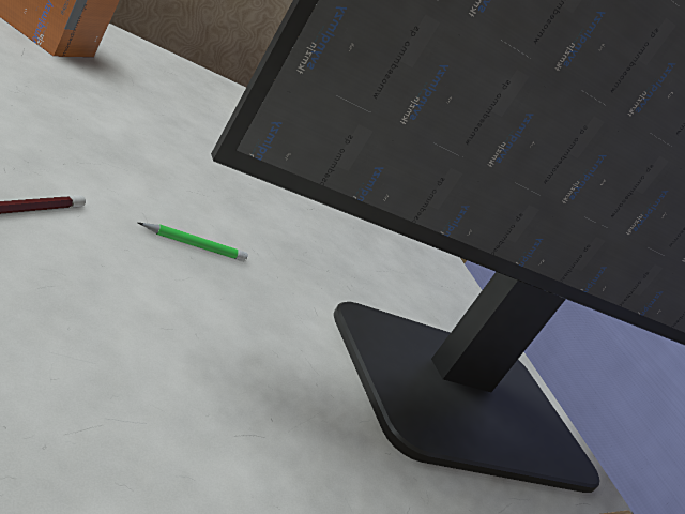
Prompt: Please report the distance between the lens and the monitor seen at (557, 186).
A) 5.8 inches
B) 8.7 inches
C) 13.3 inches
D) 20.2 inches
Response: D

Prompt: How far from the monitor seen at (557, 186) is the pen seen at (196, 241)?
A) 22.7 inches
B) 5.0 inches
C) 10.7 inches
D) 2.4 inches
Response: C

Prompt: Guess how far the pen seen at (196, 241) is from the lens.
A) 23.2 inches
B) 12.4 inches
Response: A

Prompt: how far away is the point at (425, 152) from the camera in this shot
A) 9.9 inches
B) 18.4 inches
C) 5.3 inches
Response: B

